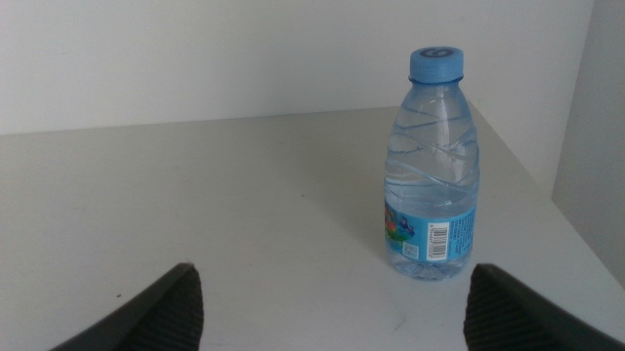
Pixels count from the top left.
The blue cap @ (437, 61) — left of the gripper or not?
no
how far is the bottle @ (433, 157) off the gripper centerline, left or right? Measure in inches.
It's 2.9 inches to the right.
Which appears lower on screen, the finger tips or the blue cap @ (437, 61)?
In the 2D image, the finger tips appear lower than the blue cap @ (437, 61).
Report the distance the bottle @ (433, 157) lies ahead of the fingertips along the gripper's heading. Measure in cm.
Roughly 17.8 centimeters ahead of the tips.
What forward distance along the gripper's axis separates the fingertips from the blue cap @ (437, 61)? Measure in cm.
About 16.9 centimeters along the axis.
